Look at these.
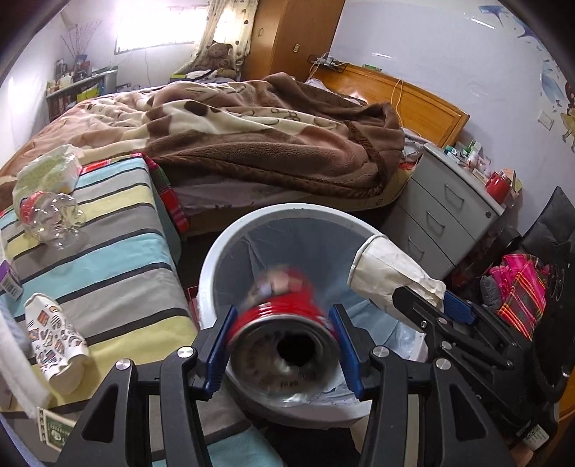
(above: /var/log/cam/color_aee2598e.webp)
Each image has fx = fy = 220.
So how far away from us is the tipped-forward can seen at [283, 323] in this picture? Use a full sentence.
The camera is separated from the tipped-forward can seen at [283, 323] by 3.5in.

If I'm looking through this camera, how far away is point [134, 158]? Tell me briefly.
The image puts point [134, 158] at a depth of 11.5in.

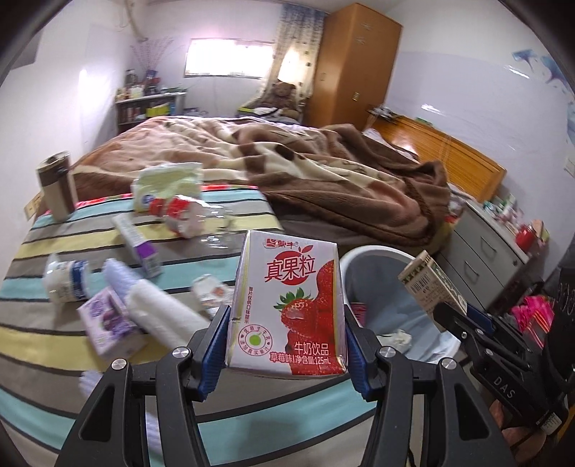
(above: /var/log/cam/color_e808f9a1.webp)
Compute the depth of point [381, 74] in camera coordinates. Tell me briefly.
The camera depth at point [381, 74] is 57.9in.

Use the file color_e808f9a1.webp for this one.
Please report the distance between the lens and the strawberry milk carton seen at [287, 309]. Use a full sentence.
Along the camera's viewing axis, the strawberry milk carton seen at [287, 309] is 3.7in out.

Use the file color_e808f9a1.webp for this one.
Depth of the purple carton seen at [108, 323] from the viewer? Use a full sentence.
The image puts the purple carton seen at [108, 323] at a depth of 6.1in.

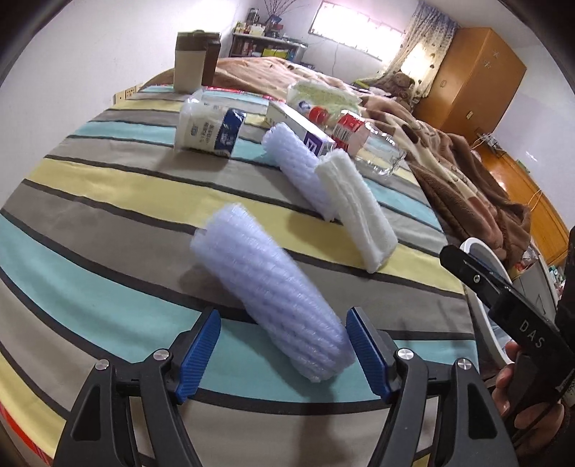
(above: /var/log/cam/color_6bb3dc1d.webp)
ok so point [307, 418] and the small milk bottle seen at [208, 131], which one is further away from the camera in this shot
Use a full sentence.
Depth comparison of point [307, 418] and the small milk bottle seen at [208, 131]: the farther is the small milk bottle seen at [208, 131].

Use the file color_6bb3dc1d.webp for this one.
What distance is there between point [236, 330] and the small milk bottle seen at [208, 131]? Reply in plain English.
Straight-line distance, point [236, 330] to the small milk bottle seen at [208, 131]: 6.7in.

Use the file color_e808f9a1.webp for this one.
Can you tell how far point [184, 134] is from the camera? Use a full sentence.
From where the picture was taken, point [184, 134] is about 37.1in away.

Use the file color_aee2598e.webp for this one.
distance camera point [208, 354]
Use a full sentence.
Seen from the camera, point [208, 354] lies at a depth of 3.0in.

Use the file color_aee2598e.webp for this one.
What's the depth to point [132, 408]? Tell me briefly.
The range from the camera to point [132, 408] is 1.8in.

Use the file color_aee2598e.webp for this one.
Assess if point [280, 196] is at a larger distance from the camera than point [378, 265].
yep

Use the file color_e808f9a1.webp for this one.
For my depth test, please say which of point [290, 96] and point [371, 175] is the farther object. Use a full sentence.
Ranking point [290, 96] and point [371, 175] by depth, the farther comes out as point [290, 96].

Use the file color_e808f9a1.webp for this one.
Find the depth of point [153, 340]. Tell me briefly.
The camera sees point [153, 340] at a depth of 7.5in.

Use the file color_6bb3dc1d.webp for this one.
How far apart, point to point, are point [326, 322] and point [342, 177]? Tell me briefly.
The Euclidean distance from point [326, 322] to point [342, 177] measures 4.3in.

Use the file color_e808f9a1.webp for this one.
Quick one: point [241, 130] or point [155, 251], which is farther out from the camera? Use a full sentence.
Of point [155, 251] and point [241, 130], the one sitting further away is point [241, 130].

